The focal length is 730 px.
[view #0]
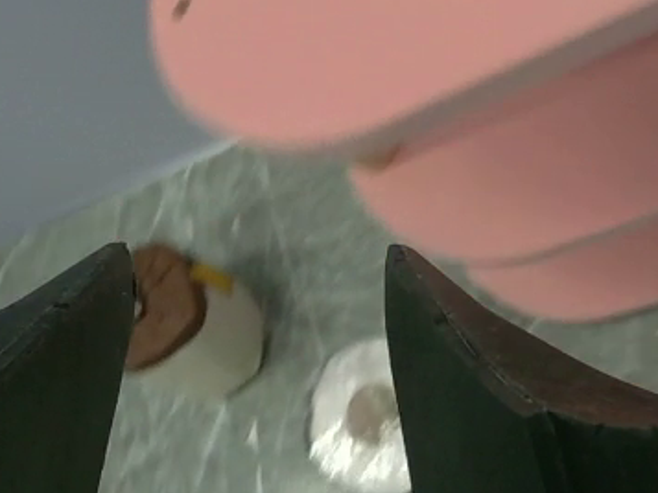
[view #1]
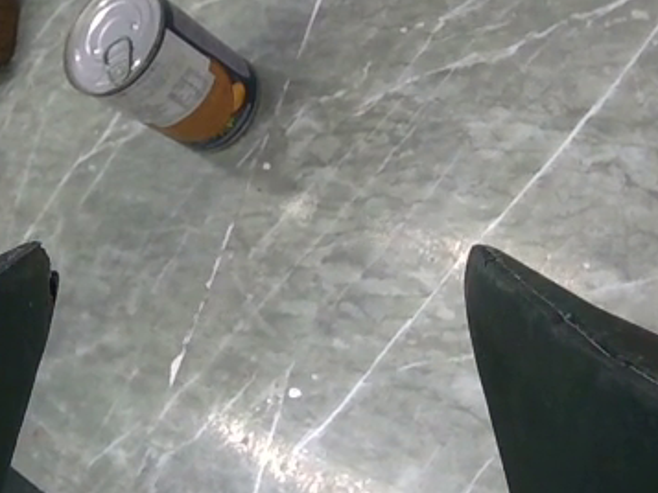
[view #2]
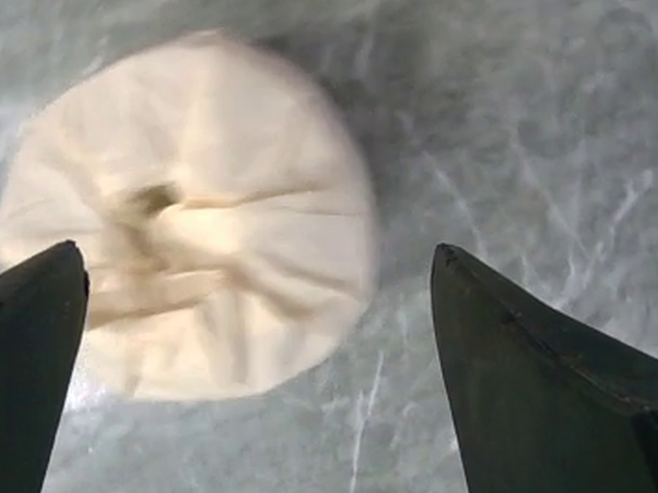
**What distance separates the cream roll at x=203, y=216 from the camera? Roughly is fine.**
approximately 8 inches

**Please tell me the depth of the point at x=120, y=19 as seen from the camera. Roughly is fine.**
approximately 12 inches

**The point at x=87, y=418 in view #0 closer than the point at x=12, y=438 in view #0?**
no

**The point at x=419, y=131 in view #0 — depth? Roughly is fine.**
approximately 9 inches

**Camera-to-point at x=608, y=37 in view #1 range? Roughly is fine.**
approximately 15 inches

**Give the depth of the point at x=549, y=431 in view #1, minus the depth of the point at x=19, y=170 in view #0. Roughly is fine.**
-25 inches

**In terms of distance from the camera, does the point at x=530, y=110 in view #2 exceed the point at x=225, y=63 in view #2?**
yes

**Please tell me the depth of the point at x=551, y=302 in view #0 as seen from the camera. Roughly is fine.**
approximately 20 inches

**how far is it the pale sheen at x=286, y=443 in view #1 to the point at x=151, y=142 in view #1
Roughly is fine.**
approximately 9 inches

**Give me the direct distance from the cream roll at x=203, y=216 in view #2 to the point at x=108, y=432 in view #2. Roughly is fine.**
approximately 7 inches

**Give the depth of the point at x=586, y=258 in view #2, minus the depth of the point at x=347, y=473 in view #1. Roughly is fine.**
-3 inches

